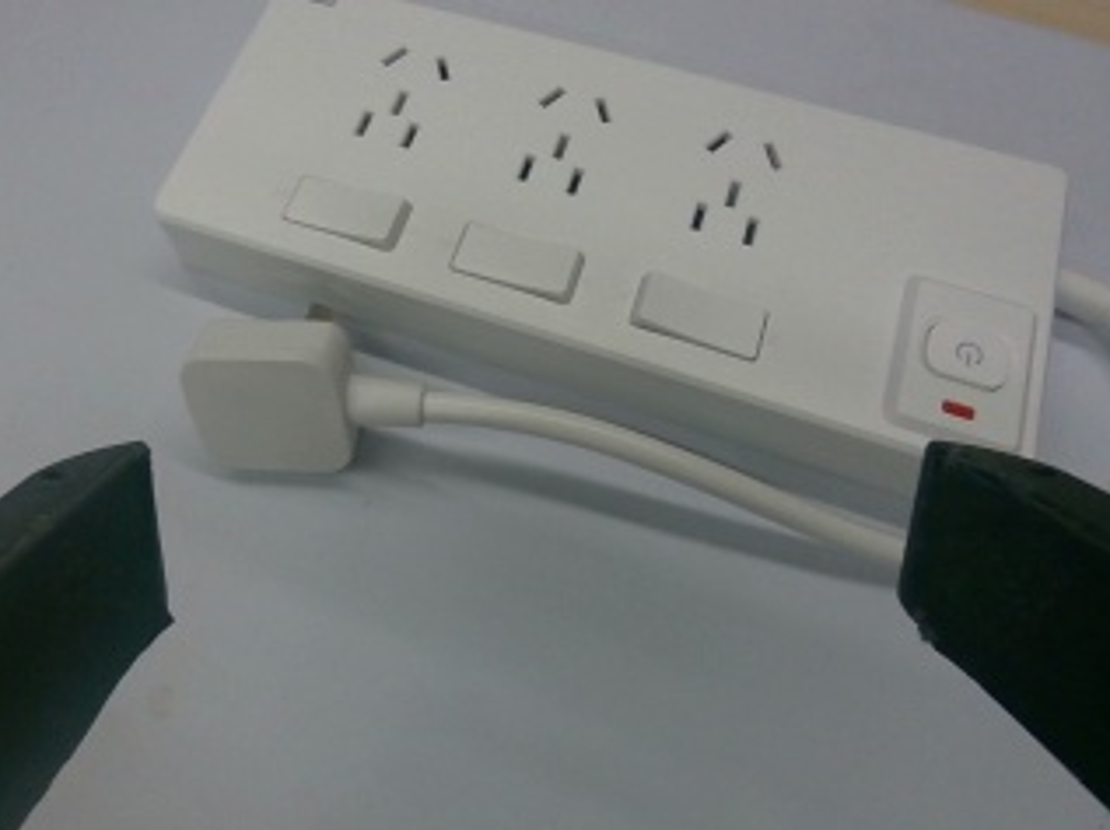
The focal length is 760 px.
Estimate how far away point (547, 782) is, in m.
0.165
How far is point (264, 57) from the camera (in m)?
0.205
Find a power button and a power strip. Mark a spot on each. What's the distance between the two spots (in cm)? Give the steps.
Power button: pixel (968, 348), depth ≈ 16.8 cm
Power strip: pixel (761, 264), depth ≈ 17.9 cm
Offset in the image plane ≈ 4.7 cm
Depth offset = 17.9 − 16.8 = 1.1 cm
Total distance = √(offset in the image plane² + depth offset²) = √(4.7² + 1.1²) = 4.8 cm
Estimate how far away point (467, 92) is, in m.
0.199
